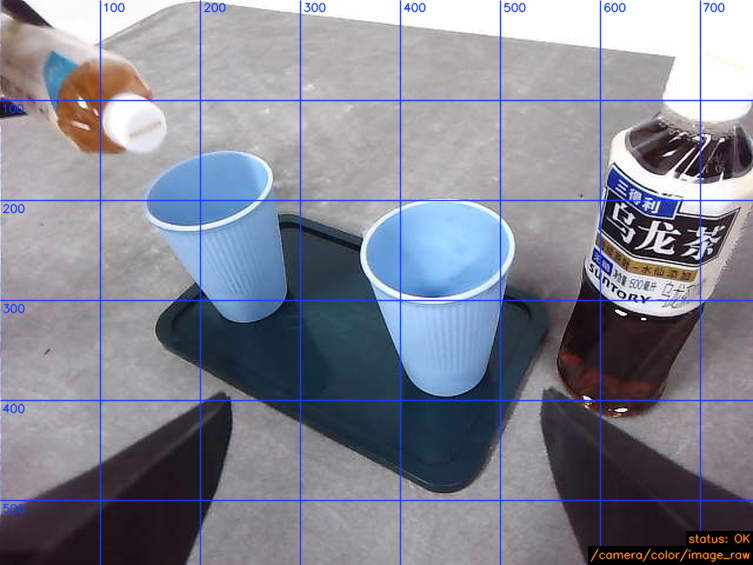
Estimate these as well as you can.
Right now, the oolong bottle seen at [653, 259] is 16cm from the gripper tips.
